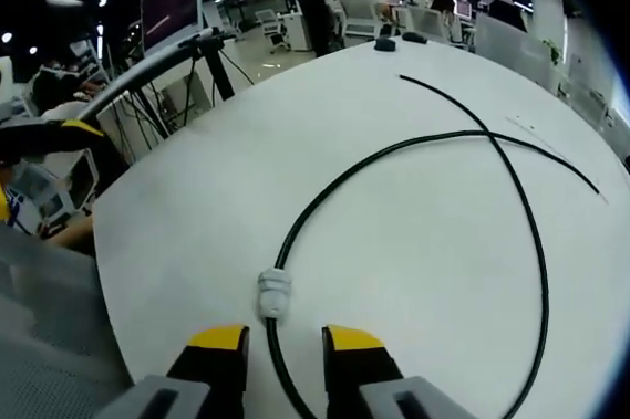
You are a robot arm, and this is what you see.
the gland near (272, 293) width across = 2.1 cm
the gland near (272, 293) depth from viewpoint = 14.3 cm
